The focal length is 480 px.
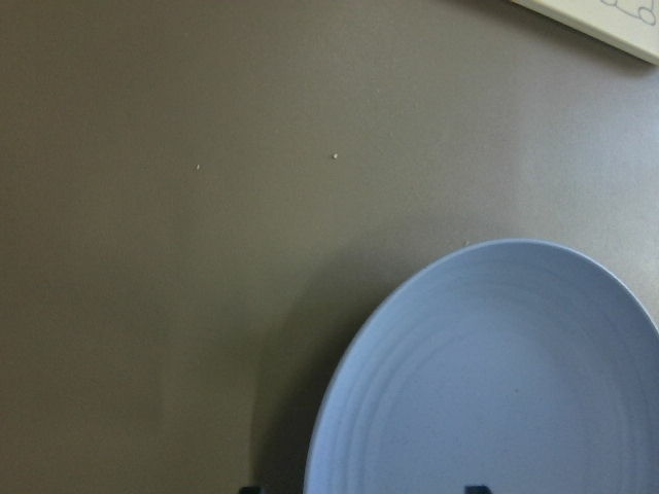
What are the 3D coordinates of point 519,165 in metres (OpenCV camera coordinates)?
(0.111, -0.050, 0.280)

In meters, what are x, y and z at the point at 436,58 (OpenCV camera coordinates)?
(0.059, -0.107, 0.266)

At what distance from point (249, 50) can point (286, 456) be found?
7.26 inches

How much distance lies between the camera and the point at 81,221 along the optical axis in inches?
7.40

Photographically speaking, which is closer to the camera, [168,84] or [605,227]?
[168,84]

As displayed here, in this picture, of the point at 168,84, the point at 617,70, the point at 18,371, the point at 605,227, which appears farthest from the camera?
the point at 617,70

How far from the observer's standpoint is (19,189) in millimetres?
181

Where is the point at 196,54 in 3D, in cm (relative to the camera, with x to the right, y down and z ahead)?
(-6.0, -8.8, 21.4)

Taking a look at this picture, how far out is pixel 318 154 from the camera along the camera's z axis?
0.759 feet

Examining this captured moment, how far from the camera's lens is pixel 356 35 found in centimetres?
24.8

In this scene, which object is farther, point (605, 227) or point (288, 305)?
point (605, 227)

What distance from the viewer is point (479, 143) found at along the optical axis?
0.888ft

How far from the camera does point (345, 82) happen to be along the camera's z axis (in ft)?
0.79

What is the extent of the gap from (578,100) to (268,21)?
204 millimetres

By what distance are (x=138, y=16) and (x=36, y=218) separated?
9.6 cm

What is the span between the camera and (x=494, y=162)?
273mm

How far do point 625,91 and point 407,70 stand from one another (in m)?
0.17

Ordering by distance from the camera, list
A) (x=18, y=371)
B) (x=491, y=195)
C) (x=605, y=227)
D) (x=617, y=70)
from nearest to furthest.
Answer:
(x=18, y=371), (x=491, y=195), (x=605, y=227), (x=617, y=70)

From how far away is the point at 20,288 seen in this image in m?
0.18

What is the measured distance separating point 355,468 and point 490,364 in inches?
3.54

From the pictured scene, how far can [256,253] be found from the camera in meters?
0.21

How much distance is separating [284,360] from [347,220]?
0.07 meters

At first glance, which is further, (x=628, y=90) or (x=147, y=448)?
(x=628, y=90)
